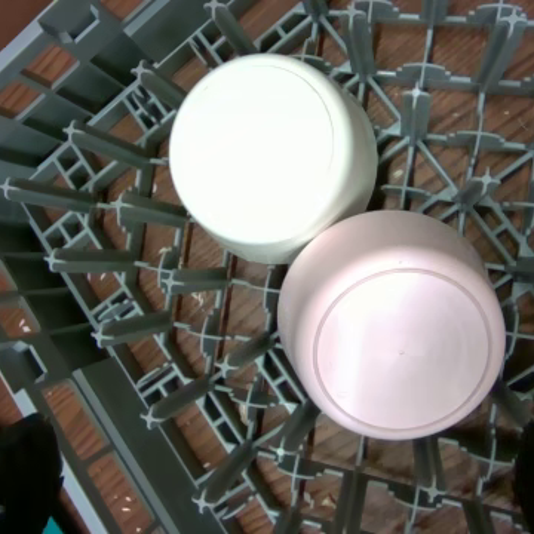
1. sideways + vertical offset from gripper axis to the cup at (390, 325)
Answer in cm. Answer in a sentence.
Go 4.6 cm right and 4.4 cm down.
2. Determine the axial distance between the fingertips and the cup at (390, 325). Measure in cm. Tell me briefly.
11.5 cm or so.
